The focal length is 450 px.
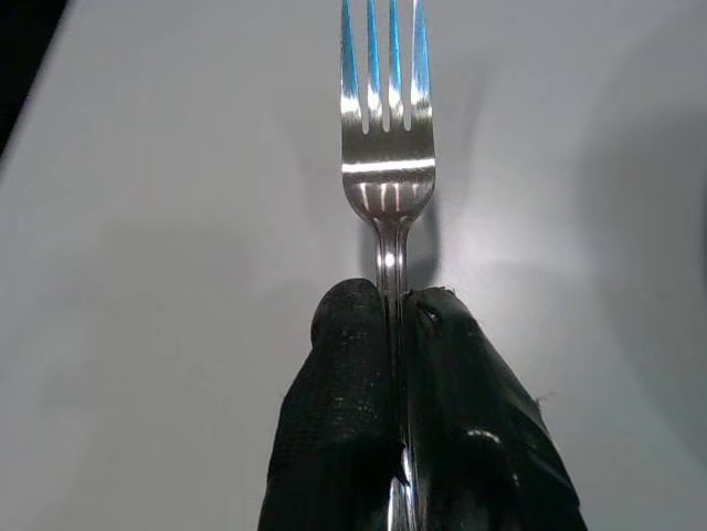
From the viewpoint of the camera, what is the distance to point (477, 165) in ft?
0.49

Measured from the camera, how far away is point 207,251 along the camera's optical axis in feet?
0.53

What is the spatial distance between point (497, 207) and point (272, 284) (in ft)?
0.25

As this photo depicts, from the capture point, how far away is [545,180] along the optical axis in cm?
14.2

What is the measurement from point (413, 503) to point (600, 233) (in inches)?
3.83

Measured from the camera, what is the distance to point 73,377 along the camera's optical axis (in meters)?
0.15

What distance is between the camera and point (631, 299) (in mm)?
124

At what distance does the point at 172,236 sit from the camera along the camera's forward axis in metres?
0.17

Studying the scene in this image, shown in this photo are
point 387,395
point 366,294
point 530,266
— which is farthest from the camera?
point 530,266

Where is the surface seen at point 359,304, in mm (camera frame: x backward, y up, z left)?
(-81, -7, 0)

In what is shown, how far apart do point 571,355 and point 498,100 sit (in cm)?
8.8

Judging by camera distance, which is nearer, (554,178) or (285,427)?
(285,427)

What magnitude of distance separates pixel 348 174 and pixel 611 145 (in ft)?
0.29

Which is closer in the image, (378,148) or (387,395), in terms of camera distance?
(387,395)

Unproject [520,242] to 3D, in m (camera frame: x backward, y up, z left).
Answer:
(-0.138, 0.007, -0.050)

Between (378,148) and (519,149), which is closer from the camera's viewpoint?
(378,148)

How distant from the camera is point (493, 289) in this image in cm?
13.5

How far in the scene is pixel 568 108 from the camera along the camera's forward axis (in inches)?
5.84

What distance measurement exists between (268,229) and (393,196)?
0.206ft

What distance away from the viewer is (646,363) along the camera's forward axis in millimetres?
118

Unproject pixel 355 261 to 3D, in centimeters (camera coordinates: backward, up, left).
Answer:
(-14.6, 0.1, 0.1)

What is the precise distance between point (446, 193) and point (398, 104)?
0.136 feet

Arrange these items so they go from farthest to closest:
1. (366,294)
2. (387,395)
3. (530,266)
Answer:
(530,266)
(366,294)
(387,395)
